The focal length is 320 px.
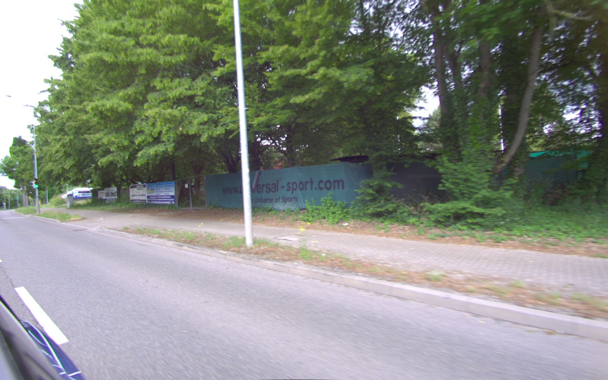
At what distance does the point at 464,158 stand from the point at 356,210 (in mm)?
3584

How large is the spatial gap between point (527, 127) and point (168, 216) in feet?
56.4

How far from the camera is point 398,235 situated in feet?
27.6

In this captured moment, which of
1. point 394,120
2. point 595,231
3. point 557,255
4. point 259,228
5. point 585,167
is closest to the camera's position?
point 557,255

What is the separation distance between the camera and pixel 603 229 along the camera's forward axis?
704 centimetres

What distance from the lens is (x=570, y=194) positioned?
35.8 ft

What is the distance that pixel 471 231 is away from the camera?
779 cm

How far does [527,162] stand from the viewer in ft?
33.6

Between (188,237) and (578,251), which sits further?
(188,237)

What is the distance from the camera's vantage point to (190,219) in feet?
51.4

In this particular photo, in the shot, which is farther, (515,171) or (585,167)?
(585,167)

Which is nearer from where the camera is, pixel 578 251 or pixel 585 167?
pixel 578 251

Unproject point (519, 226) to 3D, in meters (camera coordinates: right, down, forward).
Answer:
(5.29, 0.87, 7.59)

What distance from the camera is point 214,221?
14.0 meters

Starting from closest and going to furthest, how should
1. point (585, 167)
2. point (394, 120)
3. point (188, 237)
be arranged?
point (188, 237)
point (394, 120)
point (585, 167)

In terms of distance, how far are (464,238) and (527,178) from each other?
472cm

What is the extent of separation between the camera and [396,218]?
32.0ft

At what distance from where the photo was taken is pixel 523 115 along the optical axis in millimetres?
10230

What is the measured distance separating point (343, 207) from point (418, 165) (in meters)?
3.46

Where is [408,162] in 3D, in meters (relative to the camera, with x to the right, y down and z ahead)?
(3.97, -0.94, 11.44)

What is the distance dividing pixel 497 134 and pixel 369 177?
4.30 meters

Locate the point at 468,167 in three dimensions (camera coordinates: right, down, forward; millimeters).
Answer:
(4378, -547, 8165)

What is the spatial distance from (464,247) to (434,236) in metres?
1.15
